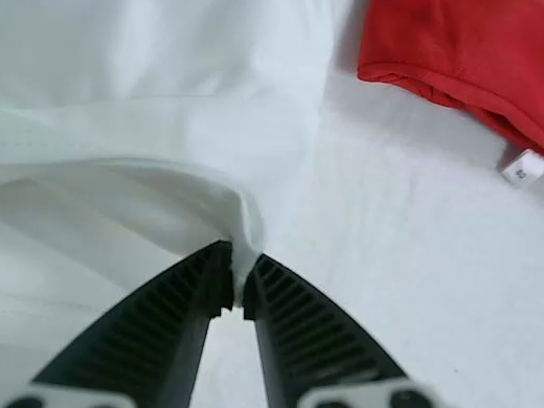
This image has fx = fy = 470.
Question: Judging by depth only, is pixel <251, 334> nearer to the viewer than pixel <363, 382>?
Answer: No

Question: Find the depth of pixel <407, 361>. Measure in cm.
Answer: 21.7cm

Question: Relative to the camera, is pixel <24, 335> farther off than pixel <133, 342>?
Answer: Yes

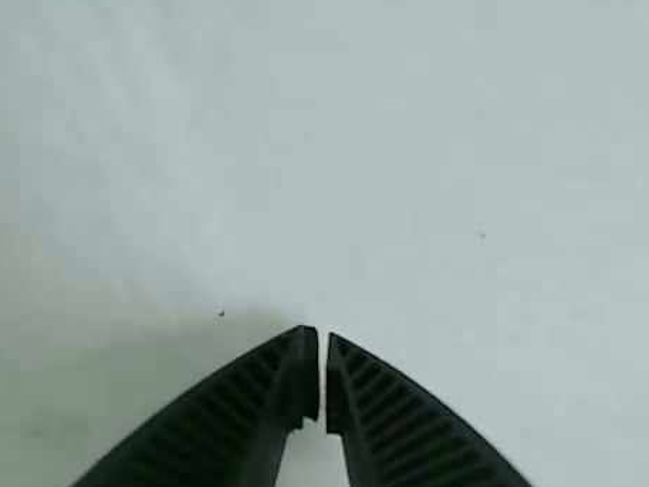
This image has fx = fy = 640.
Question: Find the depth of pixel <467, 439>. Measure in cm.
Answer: 9.6cm

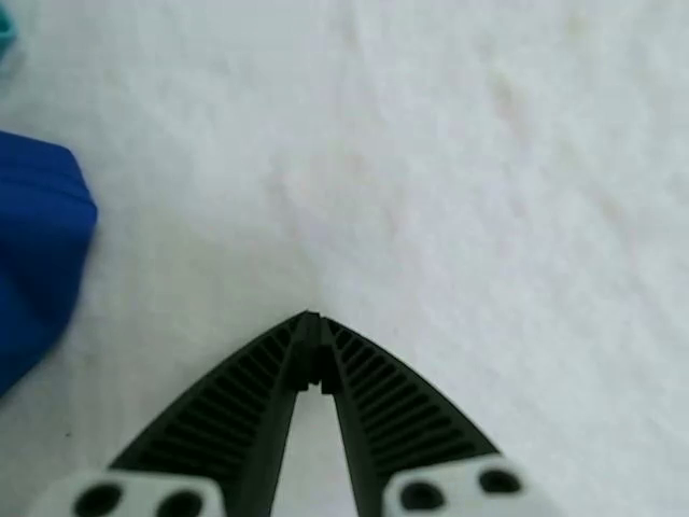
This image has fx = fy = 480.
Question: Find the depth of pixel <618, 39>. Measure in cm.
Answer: 11.1cm

